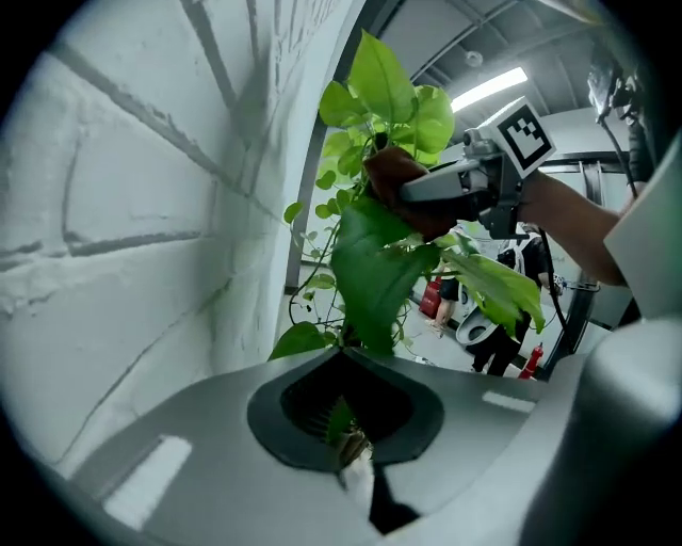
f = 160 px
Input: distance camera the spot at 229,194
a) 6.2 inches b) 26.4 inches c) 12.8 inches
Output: a
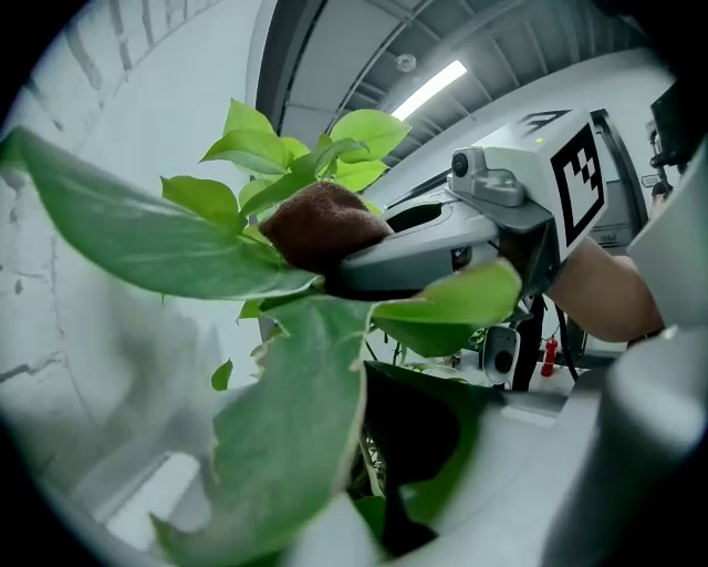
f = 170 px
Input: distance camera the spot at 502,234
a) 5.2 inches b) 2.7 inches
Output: b
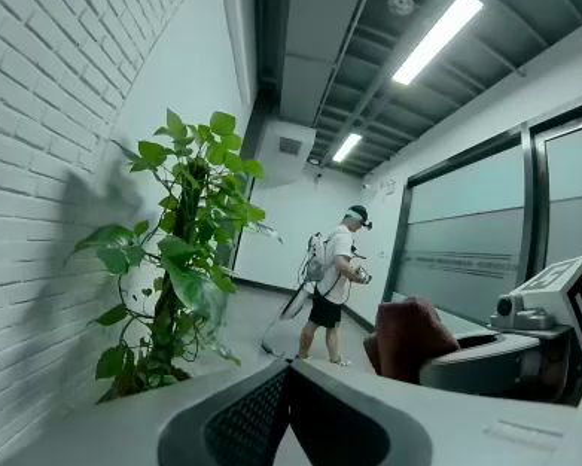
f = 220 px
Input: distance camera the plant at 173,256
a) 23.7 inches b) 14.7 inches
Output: a
